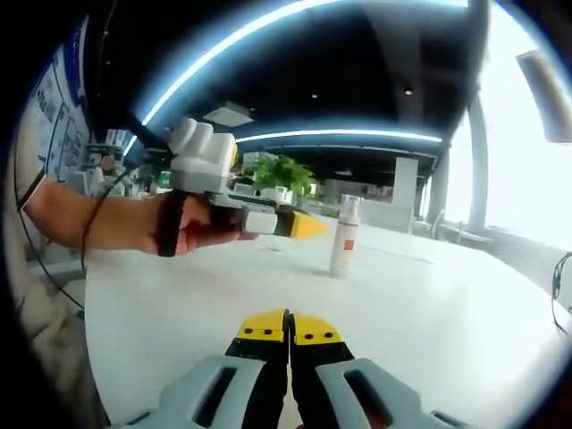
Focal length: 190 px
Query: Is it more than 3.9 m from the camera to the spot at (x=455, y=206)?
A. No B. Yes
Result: A
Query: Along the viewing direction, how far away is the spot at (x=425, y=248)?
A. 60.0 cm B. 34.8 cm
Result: A
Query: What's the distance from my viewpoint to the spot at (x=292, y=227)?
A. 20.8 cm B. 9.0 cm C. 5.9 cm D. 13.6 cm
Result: A
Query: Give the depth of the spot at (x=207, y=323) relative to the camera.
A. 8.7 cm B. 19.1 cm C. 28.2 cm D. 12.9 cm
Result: D
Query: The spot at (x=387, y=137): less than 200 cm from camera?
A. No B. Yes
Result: A
